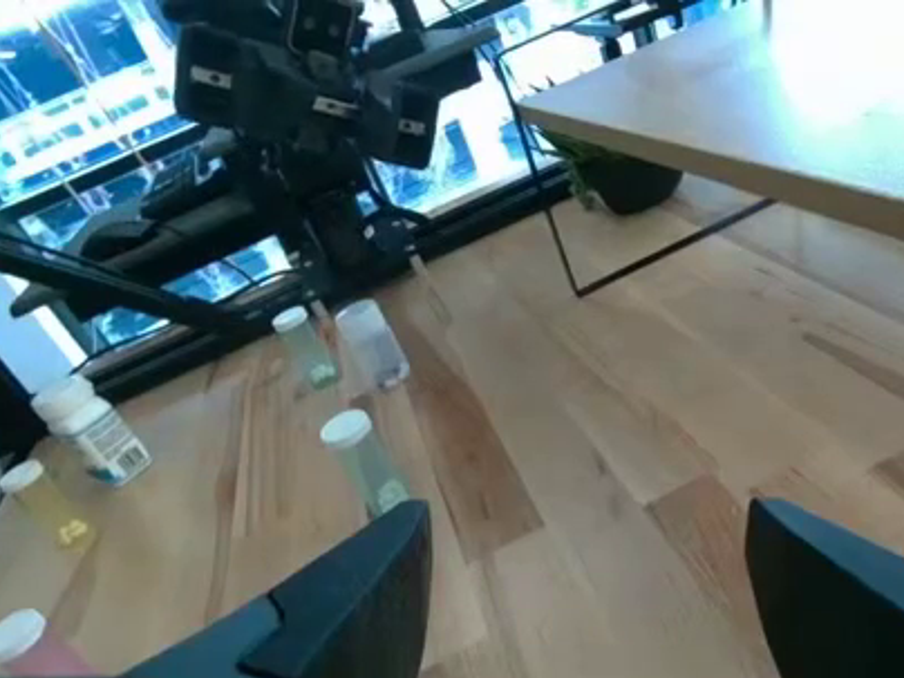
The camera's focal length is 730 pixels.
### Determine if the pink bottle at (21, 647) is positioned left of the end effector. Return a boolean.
True

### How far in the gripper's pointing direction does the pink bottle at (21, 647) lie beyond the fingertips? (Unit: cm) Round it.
17 cm forward.

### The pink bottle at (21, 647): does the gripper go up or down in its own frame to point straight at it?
Down.

